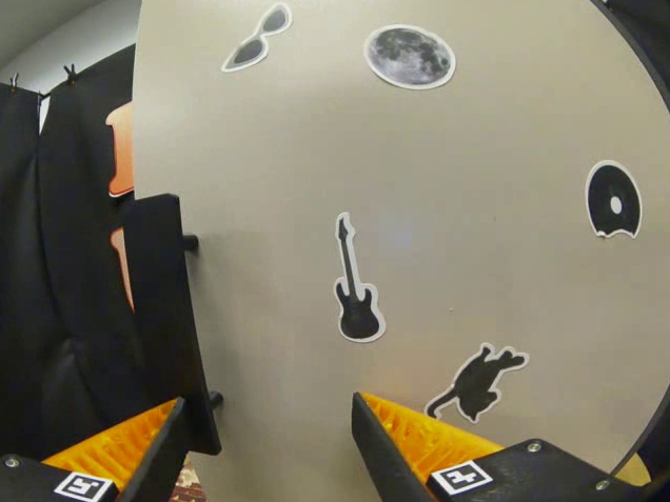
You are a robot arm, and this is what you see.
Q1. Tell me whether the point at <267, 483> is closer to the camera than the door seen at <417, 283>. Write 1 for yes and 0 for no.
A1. 0

